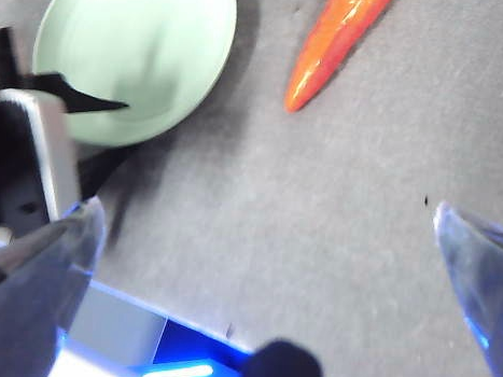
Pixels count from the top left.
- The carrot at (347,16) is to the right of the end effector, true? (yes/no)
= Yes
